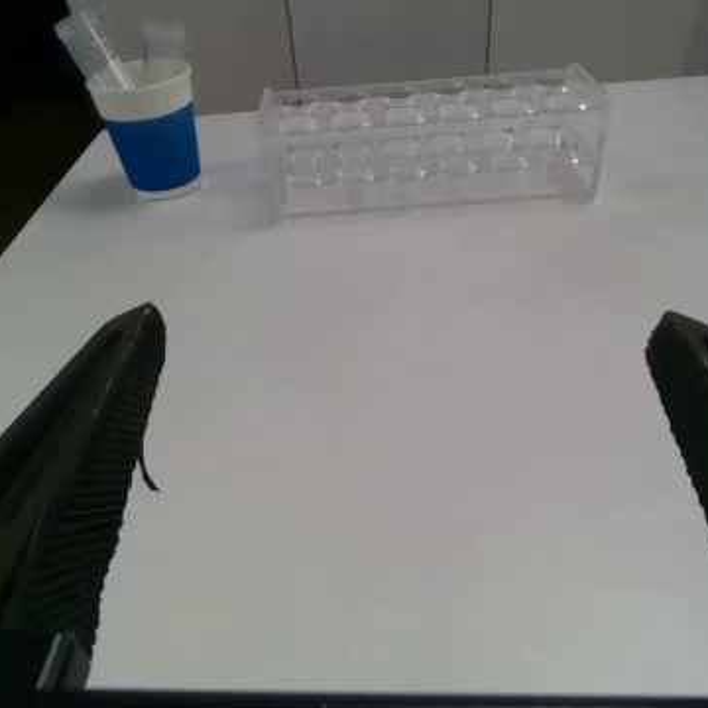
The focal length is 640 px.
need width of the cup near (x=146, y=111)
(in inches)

2.5in

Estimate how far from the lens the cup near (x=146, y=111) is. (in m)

0.462m

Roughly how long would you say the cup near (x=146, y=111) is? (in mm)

109mm

